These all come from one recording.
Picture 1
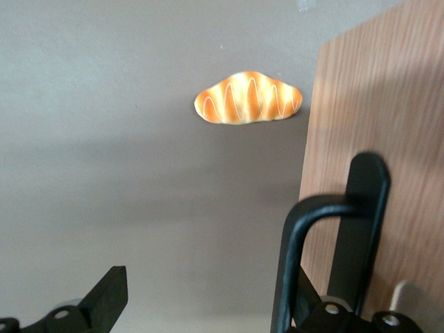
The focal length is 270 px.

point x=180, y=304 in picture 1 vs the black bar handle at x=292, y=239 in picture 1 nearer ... the black bar handle at x=292, y=239 in picture 1
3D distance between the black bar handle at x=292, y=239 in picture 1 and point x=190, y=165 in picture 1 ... 27.3 centimetres
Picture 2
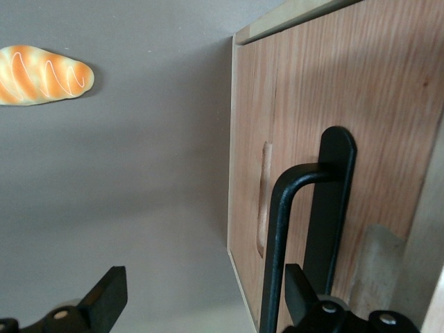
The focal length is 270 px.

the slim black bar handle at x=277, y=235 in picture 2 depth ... 15.3 centimetres
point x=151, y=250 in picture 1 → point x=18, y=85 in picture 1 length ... 28.9 centimetres
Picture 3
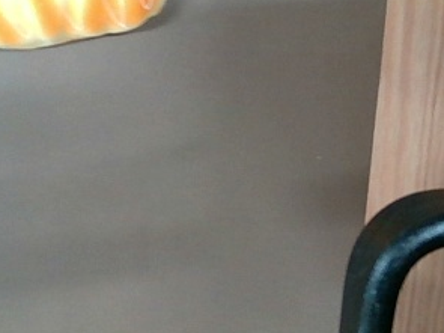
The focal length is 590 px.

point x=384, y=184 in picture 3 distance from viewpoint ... 19.1 centimetres
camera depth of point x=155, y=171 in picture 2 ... 39.5 centimetres
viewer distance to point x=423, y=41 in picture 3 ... 17.1 centimetres
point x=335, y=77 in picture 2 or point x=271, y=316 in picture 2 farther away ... point x=271, y=316 in picture 2
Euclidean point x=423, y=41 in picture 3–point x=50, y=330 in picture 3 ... 32.9 centimetres
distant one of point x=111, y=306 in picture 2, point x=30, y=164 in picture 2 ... point x=30, y=164 in picture 2
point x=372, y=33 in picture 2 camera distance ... 11.5 centimetres
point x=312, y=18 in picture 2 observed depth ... 17.0 centimetres
